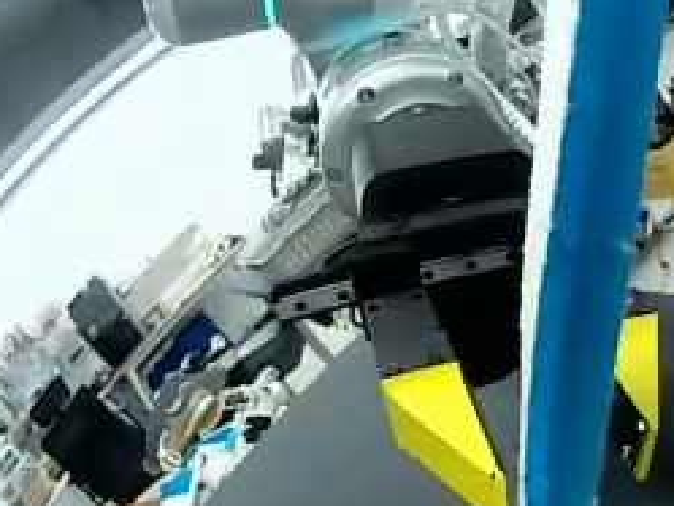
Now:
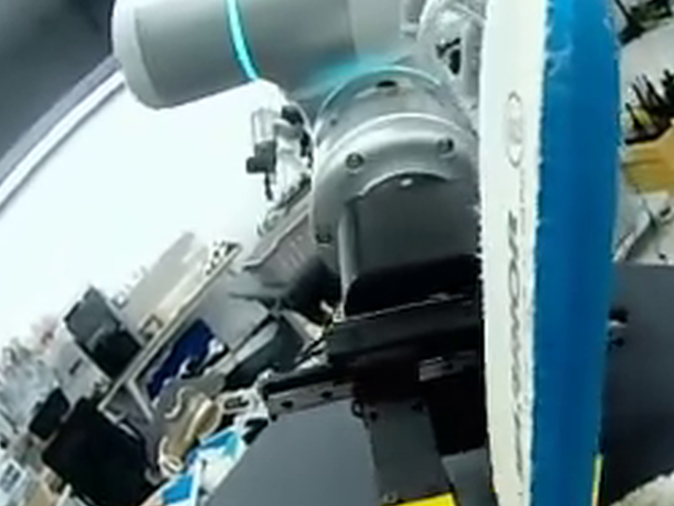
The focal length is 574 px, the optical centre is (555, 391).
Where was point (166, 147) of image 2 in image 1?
[171, 141]
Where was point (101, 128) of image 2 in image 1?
[108, 118]
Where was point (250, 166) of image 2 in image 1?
[256, 163]
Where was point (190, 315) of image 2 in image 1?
[193, 307]
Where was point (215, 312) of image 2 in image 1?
[217, 306]
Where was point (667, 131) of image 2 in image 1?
[673, 138]
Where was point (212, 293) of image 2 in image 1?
[215, 287]
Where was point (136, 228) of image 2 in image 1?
[141, 218]
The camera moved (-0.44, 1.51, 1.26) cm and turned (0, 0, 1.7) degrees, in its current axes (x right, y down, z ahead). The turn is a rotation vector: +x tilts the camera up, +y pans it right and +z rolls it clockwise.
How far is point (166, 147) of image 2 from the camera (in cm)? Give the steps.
In image 1: (171, 141)
Lens distortion: too large to triangulate
Estimated depth ≈ 338.2 cm
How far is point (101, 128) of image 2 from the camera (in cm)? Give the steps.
In image 1: (108, 118)
Lens distortion: too large to triangulate
Estimated depth ≈ 301.8 cm
